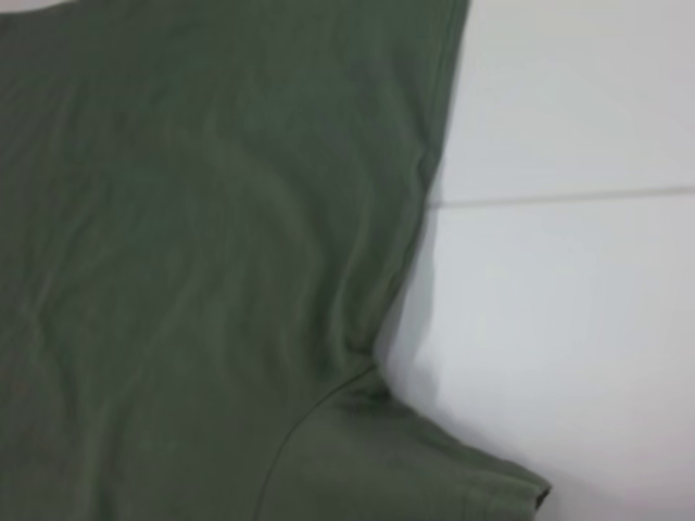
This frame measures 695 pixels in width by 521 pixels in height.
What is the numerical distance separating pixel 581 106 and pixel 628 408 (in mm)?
193

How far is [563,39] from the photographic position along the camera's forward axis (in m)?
0.439

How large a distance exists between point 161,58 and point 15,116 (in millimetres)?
151

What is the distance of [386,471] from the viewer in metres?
0.306

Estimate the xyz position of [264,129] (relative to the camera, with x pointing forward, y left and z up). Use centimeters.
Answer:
(48.3, 6.5, 9.7)

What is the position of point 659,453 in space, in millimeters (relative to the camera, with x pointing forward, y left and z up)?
(277, -127, -80)

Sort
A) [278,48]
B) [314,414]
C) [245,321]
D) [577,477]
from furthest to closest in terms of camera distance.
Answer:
[278,48] > [245,321] > [314,414] > [577,477]

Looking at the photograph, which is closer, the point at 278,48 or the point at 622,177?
the point at 622,177

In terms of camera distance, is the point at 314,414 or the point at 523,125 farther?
the point at 523,125

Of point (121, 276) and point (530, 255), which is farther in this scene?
point (121, 276)

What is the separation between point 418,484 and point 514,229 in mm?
148

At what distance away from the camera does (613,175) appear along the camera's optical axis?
14.34 inches

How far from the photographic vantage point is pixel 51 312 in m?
0.443

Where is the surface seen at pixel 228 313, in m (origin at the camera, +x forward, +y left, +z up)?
(0.392, 0.074, -0.030)

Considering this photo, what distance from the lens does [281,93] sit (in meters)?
0.502

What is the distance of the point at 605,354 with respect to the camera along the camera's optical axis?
30.7 cm

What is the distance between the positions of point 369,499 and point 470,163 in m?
0.206

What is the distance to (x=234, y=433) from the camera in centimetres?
34.4

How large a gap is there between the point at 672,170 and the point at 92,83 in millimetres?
490

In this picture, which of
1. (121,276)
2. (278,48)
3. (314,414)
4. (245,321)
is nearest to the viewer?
(314,414)

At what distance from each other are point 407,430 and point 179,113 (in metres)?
0.336

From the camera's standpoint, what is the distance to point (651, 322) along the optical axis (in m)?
0.309

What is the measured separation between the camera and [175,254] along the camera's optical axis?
0.436 m
